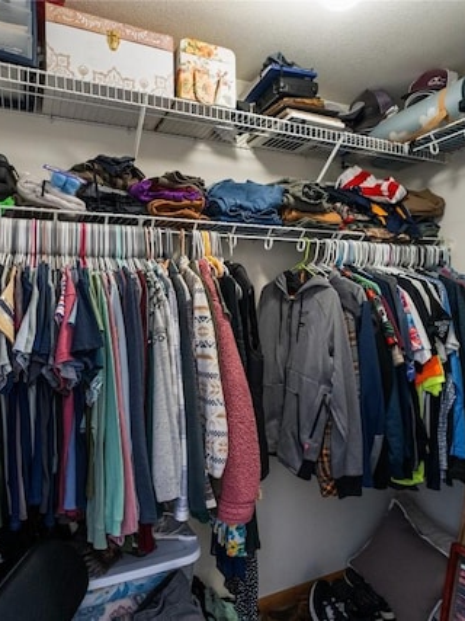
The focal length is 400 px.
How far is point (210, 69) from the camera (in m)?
1.52
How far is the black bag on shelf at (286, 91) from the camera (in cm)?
165.8
